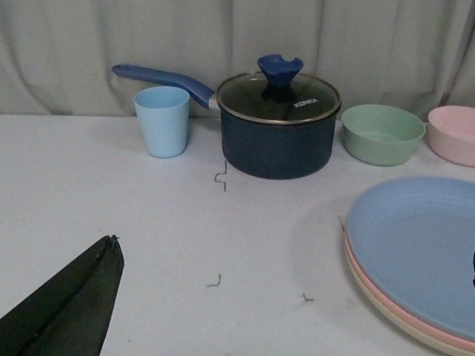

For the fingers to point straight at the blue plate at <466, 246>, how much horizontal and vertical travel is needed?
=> Right 22.6 cm, down 25.3 cm.
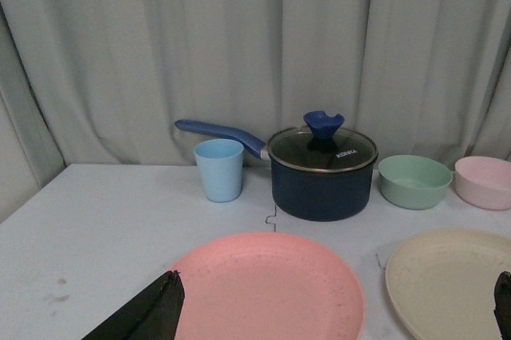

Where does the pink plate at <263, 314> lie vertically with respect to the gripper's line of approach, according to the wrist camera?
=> Down 25.4 cm.
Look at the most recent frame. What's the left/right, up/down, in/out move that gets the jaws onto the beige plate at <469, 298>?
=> Right 19.2 cm, down 25.6 cm, forward 24.4 cm.
